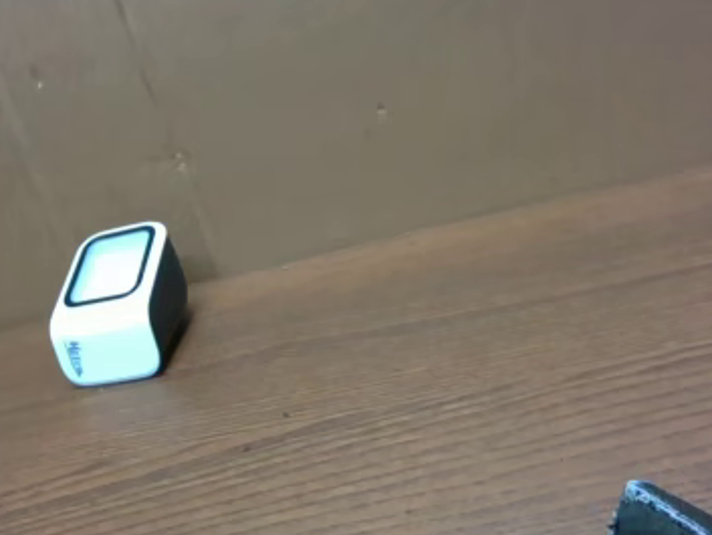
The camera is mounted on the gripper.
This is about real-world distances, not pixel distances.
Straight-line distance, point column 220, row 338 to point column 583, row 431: 0.299 metres.
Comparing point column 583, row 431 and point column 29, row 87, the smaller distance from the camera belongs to point column 583, row 431.
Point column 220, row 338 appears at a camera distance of 0.540 metres.
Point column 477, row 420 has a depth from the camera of 0.380 metres.
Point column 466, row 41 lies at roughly 0.567 metres from the camera.
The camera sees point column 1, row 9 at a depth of 0.551 metres.
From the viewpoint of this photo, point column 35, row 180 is 0.616 metres away.
